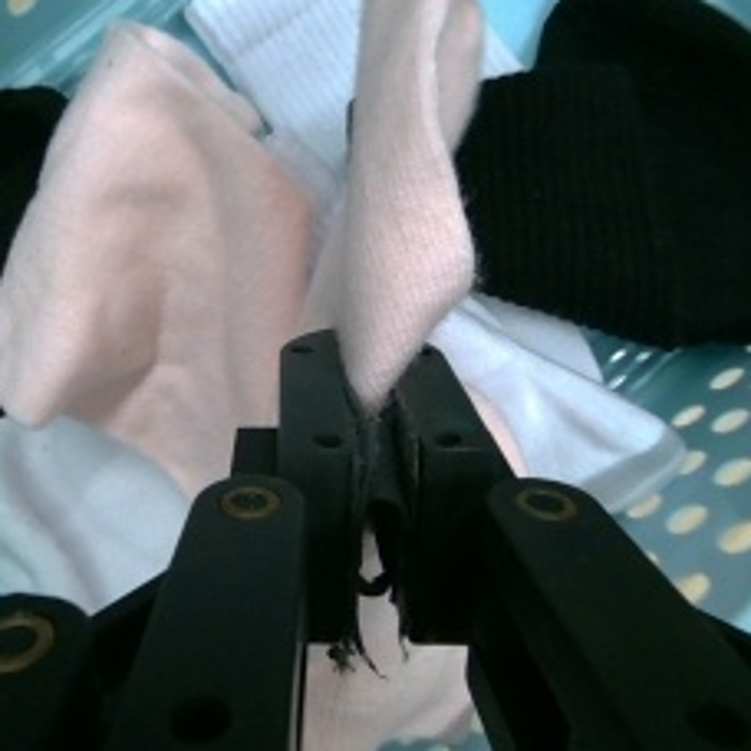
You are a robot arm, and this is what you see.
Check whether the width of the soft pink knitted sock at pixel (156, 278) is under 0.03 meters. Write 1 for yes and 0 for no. 0
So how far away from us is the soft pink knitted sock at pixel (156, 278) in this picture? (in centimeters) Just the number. 15.2
